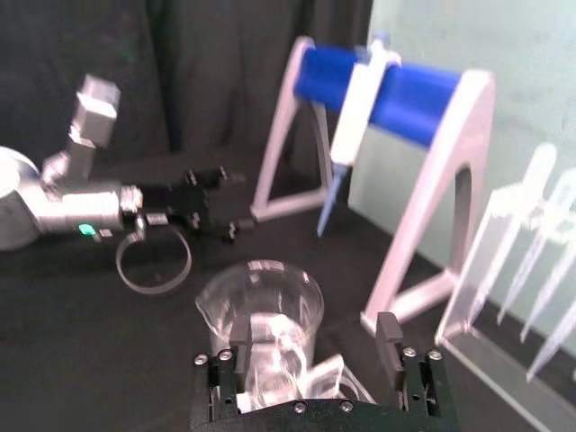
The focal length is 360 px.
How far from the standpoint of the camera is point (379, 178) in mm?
970

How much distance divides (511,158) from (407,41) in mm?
343

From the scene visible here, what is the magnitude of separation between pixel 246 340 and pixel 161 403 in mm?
237

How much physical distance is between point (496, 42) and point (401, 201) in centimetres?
40.8

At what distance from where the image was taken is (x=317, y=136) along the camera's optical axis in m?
0.599

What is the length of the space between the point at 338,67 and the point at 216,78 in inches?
17.27

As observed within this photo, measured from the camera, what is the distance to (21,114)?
658 millimetres

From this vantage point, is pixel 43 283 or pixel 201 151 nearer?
pixel 43 283

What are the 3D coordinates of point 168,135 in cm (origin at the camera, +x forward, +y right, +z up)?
(81.6, -27.3, 18.8)

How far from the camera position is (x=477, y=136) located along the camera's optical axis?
32.6 centimetres

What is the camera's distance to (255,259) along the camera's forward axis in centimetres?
51.4

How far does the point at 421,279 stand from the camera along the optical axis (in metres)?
0.499

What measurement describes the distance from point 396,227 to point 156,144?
0.647 m

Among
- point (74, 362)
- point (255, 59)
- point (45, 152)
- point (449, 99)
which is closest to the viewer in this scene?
point (449, 99)

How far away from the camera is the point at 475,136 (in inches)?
12.75

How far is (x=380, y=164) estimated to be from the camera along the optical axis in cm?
95.1

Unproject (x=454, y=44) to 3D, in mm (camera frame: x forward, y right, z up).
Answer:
(701, 333, 344)

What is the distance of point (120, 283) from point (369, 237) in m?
0.375

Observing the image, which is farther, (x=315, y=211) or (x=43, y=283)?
(x=315, y=211)

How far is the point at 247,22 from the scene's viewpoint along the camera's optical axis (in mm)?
761

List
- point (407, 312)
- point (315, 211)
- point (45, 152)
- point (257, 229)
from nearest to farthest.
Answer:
point (407, 312) → point (257, 229) → point (315, 211) → point (45, 152)

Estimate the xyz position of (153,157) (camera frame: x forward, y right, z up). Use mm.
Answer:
(811, -307, 137)

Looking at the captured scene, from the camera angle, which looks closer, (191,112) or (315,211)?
(315,211)
